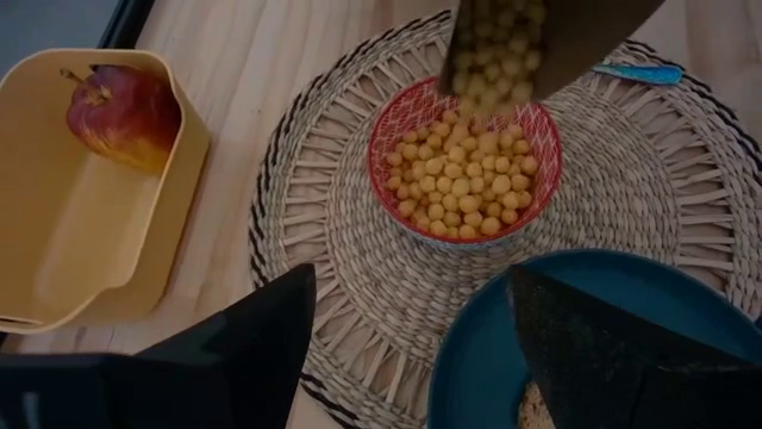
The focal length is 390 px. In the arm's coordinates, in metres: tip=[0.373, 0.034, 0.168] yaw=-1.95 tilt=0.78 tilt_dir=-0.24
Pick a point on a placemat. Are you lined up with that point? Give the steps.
Placemat: at (657, 198)
Spot straight below the gripper: (434, 347)
Gap right in the picture: about 0.165 m
Gap up in the picture: about 0.099 m
Picture right, in the arm's axes = (cos(yaw), sin(yaw)) = (cos(-1.95), sin(-1.95)) = (-0.370, -0.929)
Picture up, in the arm's axes = (-sin(yaw), cos(yaw)) = (0.929, -0.370)
Move = gap right * picture right + gap up * picture up = 0.165 * (-0.370, -0.929) + 0.099 * (0.929, -0.370) = (0.031, -0.190) m
New position = tip + move = (0.373, 0.034) + (0.031, -0.190) = (0.404, -0.156) m
Distance to move = sqrt(0.031^2 + (-0.190)^2) = 0.193 m
Lined up (within 0.02 m)? 0.193 >= 0.02, so no
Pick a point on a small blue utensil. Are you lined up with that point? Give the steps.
Small blue utensil: at (657, 75)
Spot straight below the gripper: (434, 347)
Gap right in the picture: about 0.187 m
Gap up in the picture: about 0.200 m
Picture right, in the arm's axes = (cos(yaw), sin(yaw)) = (cos(-1.95), sin(-1.95)) = (-0.370, -0.929)
Picture up, in the arm's axes = (-sin(yaw), cos(yaw)) = (0.929, -0.370)
Move = gap right * picture right + gap up * picture up = 0.187 * (-0.370, -0.929) + 0.200 * (0.929, -0.370) = (0.117, -0.248) m
New position = tip + move = (0.373, 0.034) + (0.117, -0.248) = (0.490, -0.214) m
Distance to move = sqrt(0.117^2 + (-0.248)^2) = 0.274 m
Lined up (within 0.02 m)? 0.274 >= 0.02, so no
